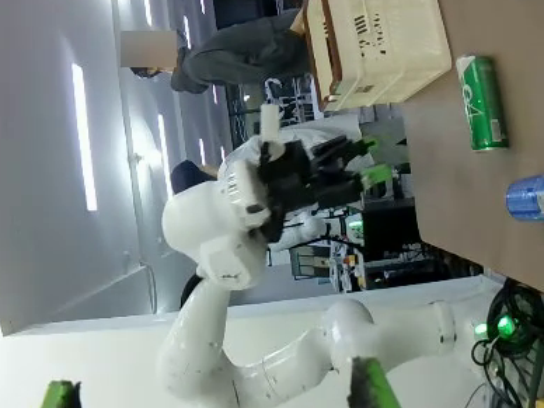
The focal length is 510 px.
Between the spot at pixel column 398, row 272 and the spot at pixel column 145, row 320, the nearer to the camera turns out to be the spot at pixel column 145, row 320.
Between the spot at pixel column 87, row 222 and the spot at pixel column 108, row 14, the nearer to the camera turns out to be the spot at pixel column 87, row 222.
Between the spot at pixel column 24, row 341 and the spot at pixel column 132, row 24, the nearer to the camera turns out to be the spot at pixel column 24, row 341.
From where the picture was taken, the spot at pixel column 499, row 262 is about 0.72 m away.
